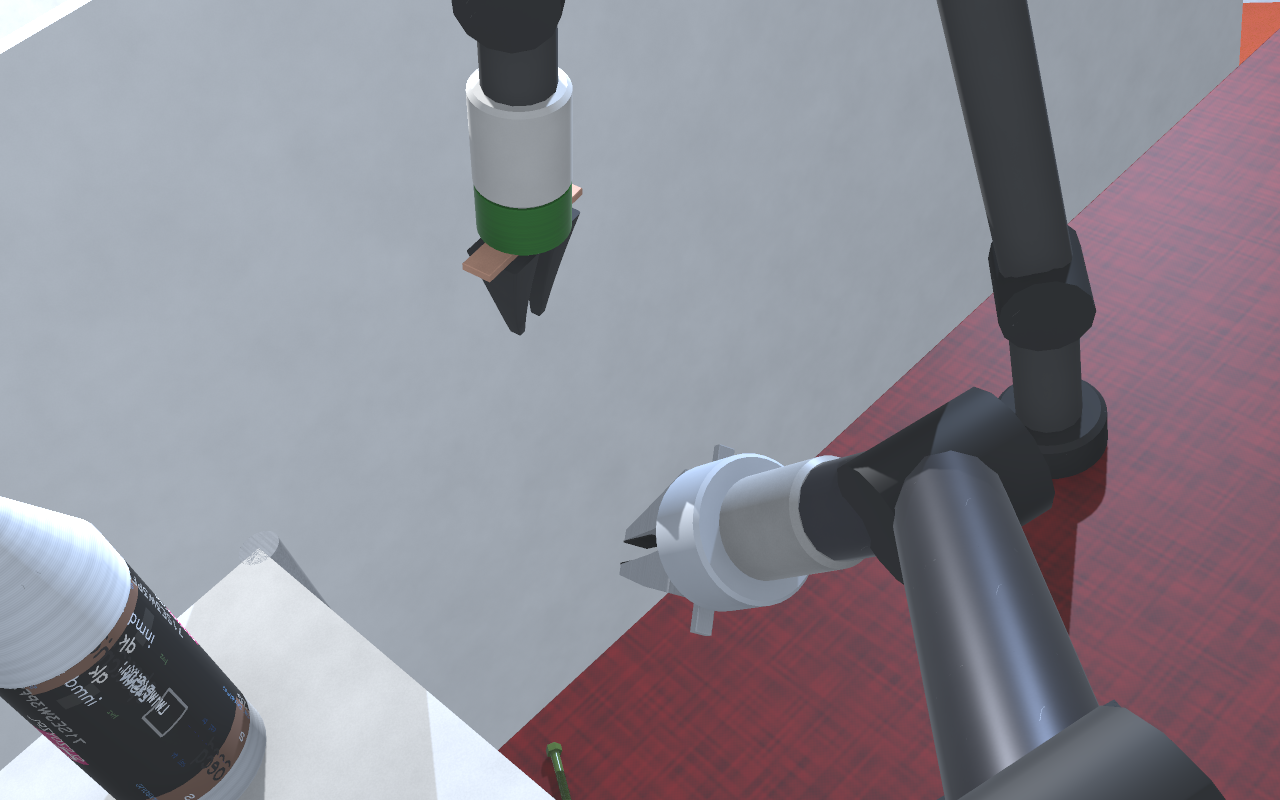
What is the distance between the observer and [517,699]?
4.278 feet

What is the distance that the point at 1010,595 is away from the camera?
407 mm

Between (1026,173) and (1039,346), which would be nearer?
(1026,173)

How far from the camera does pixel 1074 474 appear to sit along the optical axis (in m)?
0.915

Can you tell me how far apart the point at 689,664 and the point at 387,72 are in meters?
0.464

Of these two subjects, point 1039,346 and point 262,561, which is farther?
point 1039,346

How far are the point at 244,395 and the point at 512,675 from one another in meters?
0.460

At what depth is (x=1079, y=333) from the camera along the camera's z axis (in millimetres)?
828

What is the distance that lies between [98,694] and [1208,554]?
2.235 ft

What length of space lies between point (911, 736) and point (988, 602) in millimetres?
442

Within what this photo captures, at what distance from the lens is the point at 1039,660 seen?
368mm

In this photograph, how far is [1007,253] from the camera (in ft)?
2.644

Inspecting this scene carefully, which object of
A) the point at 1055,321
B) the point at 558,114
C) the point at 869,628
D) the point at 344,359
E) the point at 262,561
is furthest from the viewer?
the point at 344,359

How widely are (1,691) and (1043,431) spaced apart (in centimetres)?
68.2

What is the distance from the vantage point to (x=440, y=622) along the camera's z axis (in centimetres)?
118.6

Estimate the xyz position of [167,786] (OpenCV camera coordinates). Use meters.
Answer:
(-0.182, 0.149, 0.503)

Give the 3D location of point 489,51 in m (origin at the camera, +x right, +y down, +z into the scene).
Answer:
(-0.083, -0.193, 0.724)

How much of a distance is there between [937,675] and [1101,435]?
0.570 meters

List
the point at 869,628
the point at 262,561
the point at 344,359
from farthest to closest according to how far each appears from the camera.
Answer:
1. the point at 344,359
2. the point at 869,628
3. the point at 262,561

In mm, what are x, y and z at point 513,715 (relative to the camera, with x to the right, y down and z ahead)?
(-127, 316, 1310)

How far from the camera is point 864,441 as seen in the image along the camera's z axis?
994 mm

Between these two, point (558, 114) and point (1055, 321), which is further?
point (1055, 321)

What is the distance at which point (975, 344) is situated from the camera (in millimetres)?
1034
